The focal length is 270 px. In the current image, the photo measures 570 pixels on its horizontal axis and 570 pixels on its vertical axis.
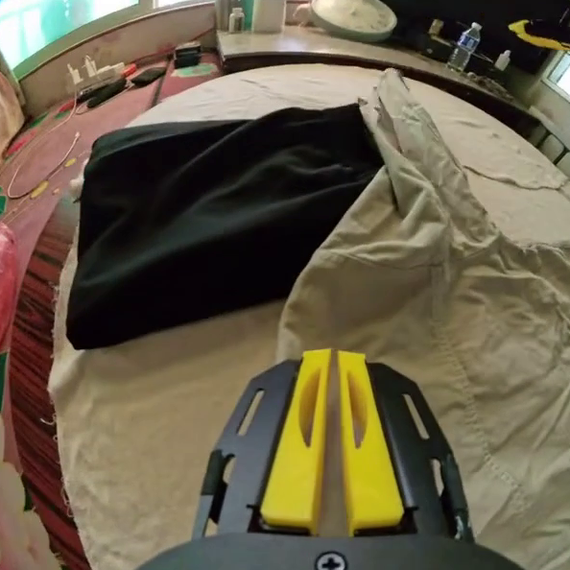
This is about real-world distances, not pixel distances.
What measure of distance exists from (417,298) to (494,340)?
0.114m

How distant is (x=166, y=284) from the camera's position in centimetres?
22.7

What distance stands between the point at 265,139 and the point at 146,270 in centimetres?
21.2

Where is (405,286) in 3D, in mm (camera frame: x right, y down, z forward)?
(111, -2, 239)

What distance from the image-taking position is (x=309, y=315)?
0.221 m

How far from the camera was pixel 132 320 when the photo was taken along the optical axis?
23.0cm

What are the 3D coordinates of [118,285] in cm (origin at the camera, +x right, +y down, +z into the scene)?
(-14.2, -0.7, 21.5)

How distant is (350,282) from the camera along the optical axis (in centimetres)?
22.7

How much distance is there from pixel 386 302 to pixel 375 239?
0.062m

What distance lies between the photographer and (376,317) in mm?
236

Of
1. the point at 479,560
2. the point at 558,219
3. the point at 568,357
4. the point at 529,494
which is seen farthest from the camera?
the point at 558,219

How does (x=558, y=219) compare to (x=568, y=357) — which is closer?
(x=568, y=357)

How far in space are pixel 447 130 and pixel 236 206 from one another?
58.0cm

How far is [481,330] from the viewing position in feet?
0.818

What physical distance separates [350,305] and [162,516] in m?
0.247

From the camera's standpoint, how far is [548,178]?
53.8 cm

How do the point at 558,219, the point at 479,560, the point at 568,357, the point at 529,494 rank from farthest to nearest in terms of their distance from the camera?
the point at 558,219
the point at 568,357
the point at 529,494
the point at 479,560

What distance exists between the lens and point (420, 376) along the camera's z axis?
8.73 inches

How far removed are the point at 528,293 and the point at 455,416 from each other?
0.227m

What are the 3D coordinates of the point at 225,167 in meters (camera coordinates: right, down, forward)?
(-0.071, -0.137, 0.306)

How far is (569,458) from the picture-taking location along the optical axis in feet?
0.514

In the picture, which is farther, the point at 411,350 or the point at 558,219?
the point at 558,219
